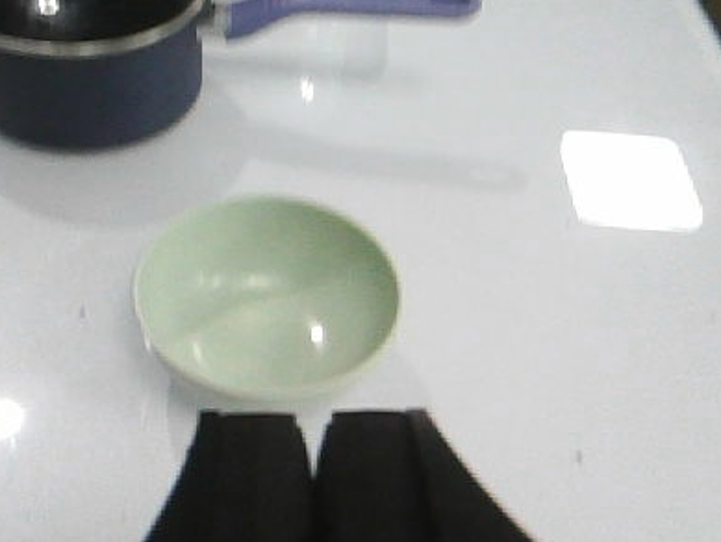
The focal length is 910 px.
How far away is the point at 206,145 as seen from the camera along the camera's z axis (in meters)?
0.609

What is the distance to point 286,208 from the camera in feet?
1.664

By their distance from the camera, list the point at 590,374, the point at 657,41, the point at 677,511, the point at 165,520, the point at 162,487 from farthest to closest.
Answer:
the point at 657,41 > the point at 590,374 > the point at 677,511 > the point at 162,487 > the point at 165,520

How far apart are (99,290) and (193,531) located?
0.444m

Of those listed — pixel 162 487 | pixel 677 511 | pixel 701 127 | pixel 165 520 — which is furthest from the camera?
pixel 701 127

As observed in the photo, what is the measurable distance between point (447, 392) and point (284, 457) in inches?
15.89

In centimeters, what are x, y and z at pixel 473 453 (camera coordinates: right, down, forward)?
(5.8, 9.4, 48.0)

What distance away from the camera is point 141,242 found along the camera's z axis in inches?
21.38

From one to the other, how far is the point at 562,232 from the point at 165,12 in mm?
291

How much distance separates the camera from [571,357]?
532mm

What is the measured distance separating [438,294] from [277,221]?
10.9 cm

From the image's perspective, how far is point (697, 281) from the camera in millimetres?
588

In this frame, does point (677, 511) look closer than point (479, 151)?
Yes

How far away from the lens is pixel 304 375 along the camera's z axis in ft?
1.614

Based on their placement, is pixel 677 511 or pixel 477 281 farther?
pixel 477 281

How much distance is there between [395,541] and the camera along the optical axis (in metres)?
0.094

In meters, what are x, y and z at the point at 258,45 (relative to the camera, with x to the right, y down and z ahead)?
(-0.079, -0.174, 0.695)

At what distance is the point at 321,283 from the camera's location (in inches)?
20.38

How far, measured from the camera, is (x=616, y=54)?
749mm

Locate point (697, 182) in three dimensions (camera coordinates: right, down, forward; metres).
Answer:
(0.232, -0.062, 0.652)

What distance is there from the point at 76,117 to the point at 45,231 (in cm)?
7.6

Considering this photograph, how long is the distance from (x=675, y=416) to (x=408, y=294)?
15.8 cm
